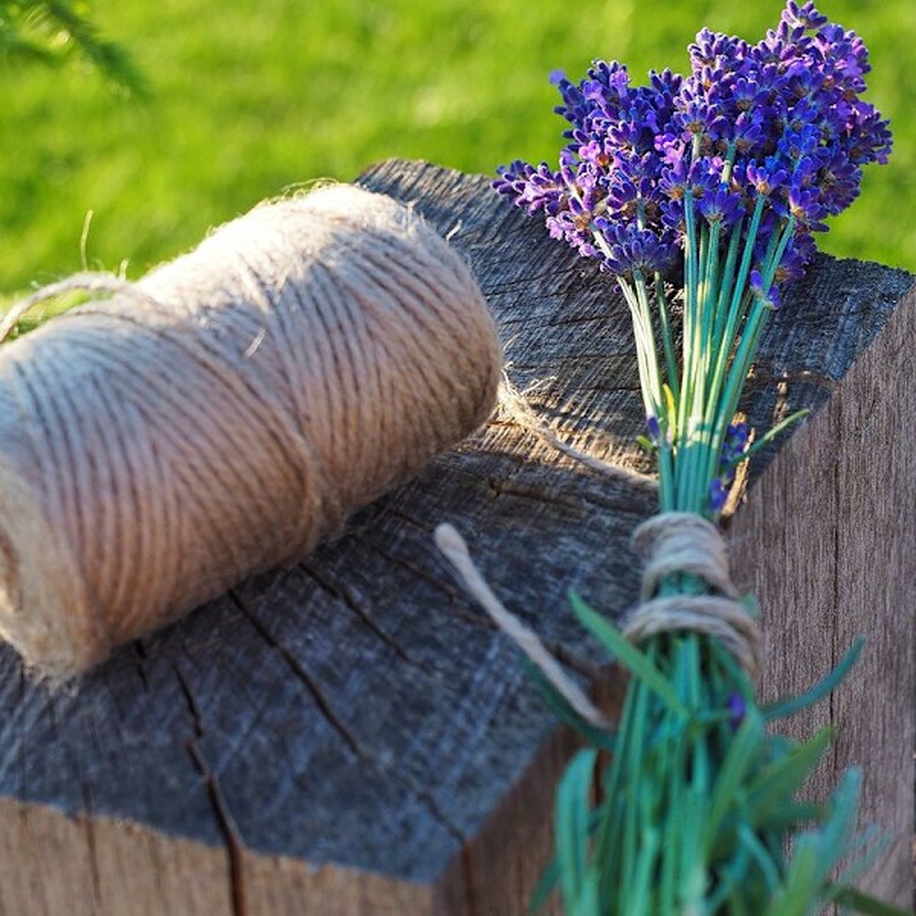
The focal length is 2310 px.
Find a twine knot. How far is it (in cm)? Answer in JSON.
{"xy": [692, 611], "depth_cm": 40.8}
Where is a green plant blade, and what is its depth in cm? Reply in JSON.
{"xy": [574, 826], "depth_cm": 37.1}
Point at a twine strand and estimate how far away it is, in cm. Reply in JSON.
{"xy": [515, 626], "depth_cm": 41.4}
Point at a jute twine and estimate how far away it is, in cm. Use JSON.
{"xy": [661, 562], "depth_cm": 41.9}
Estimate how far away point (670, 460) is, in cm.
45.4
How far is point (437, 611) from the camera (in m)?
0.436
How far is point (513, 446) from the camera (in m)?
0.487
